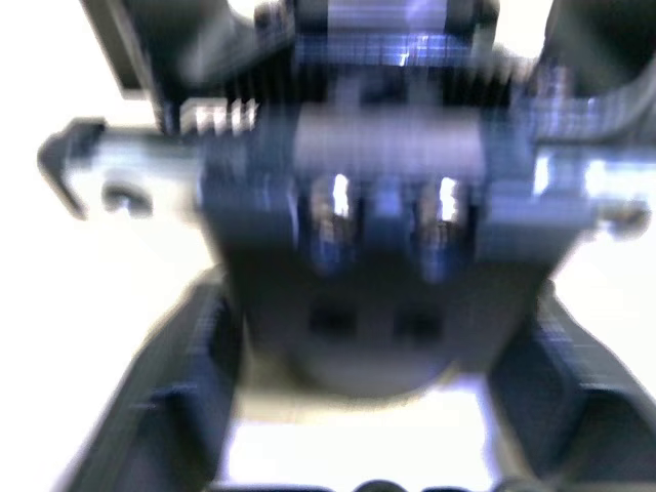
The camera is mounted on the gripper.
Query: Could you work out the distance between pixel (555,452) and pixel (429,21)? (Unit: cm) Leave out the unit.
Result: 7.2
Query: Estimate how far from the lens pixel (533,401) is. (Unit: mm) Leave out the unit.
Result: 67
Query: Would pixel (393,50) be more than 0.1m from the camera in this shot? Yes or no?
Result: No.
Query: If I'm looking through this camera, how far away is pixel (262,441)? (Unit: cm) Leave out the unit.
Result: 8.0
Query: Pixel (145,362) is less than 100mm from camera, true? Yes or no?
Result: Yes.
